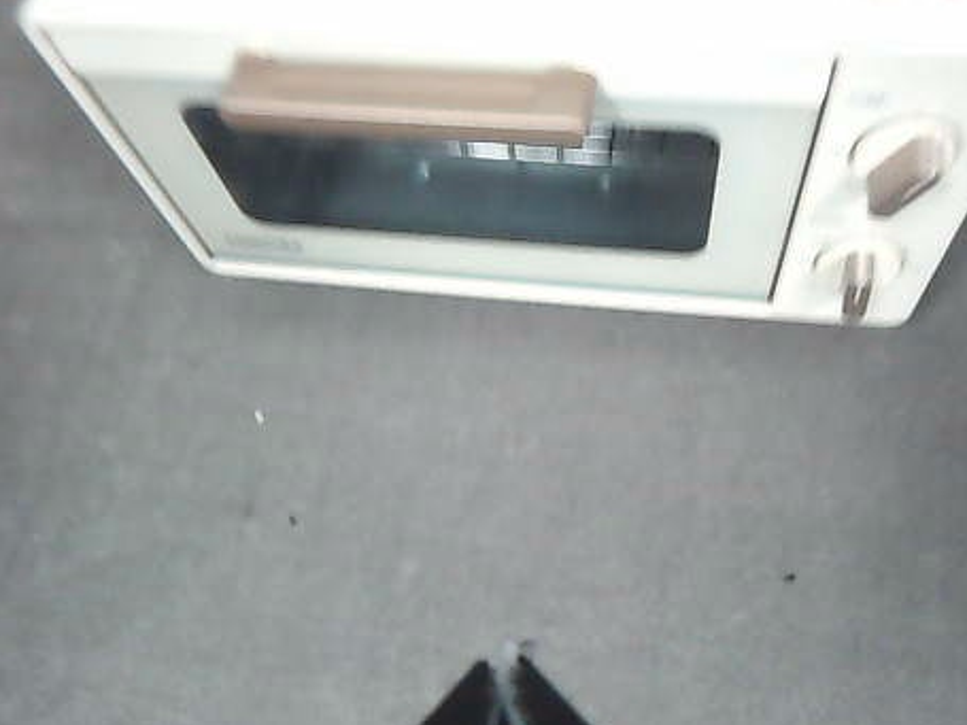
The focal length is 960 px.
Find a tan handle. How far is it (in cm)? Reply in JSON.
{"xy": [368, 100], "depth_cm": 33.5}
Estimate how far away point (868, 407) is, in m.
0.474
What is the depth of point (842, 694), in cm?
43.2
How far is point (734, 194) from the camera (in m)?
0.387
